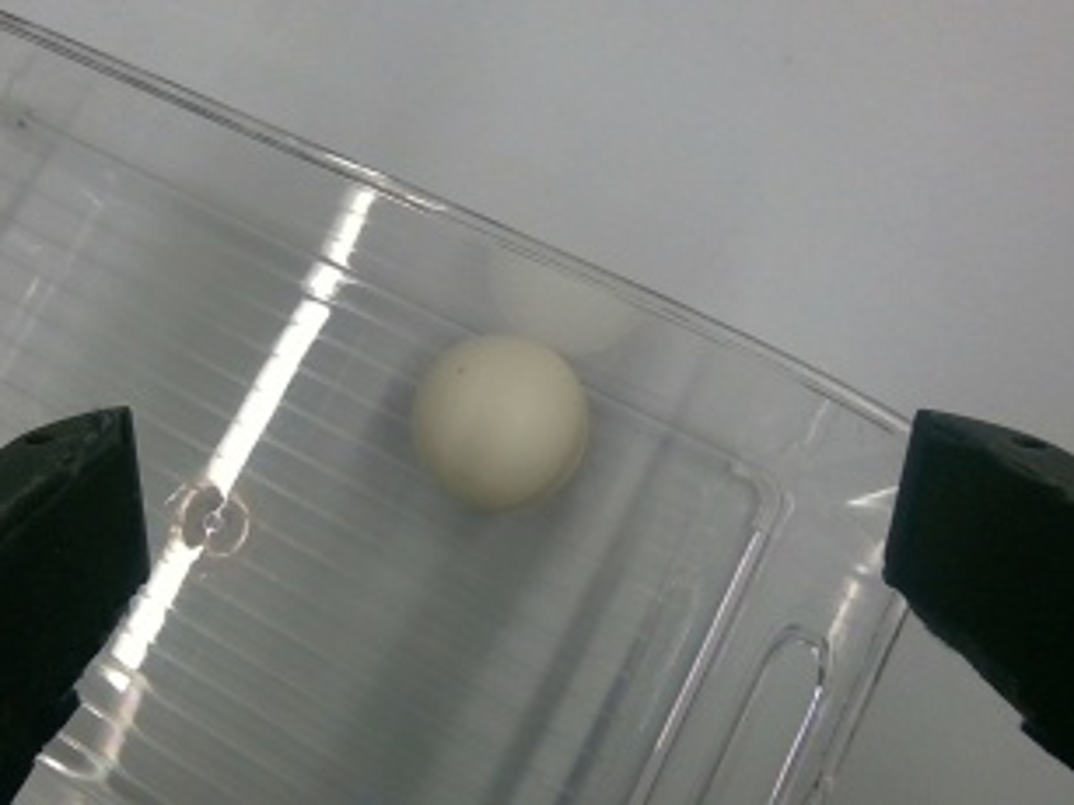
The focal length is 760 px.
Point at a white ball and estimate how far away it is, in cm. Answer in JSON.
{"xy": [502, 400], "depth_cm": 17.2}
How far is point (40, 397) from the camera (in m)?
0.22
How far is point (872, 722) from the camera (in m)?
0.19
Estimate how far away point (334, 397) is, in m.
0.21
